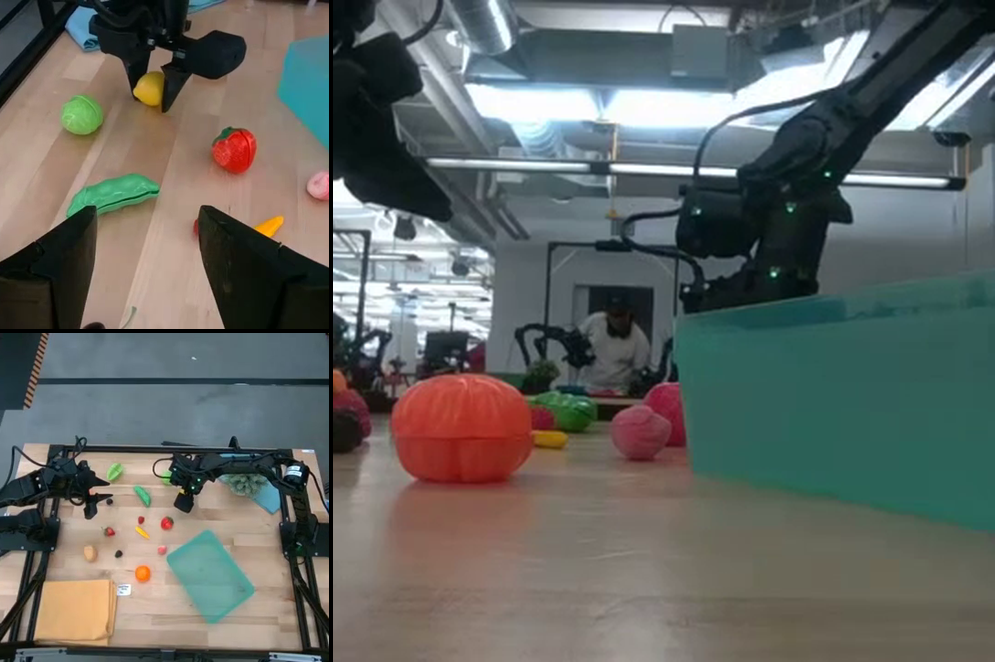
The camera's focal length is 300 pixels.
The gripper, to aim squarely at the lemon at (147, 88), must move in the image up.
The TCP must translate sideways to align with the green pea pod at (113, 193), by 20 mm to the left.
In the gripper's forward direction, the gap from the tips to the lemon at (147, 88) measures 285 mm.
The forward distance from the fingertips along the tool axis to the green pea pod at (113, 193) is 166 mm.
